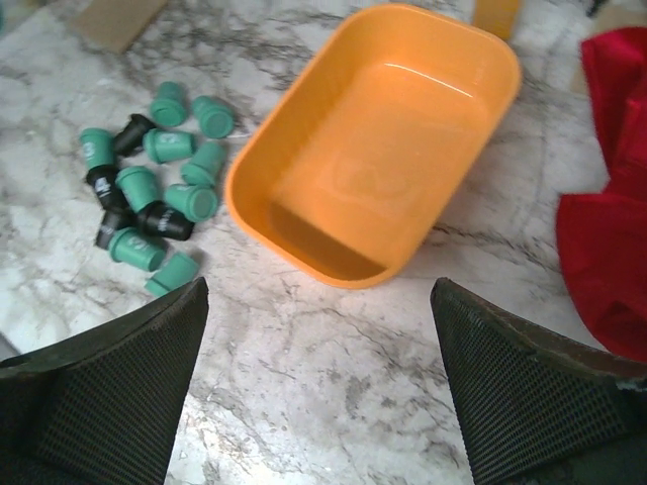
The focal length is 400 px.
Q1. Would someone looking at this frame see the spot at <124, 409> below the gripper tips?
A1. yes

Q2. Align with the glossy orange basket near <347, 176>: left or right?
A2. right

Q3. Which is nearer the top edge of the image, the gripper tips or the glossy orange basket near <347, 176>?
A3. the glossy orange basket near <347, 176>

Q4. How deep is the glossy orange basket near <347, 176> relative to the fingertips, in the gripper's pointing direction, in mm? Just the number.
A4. 206

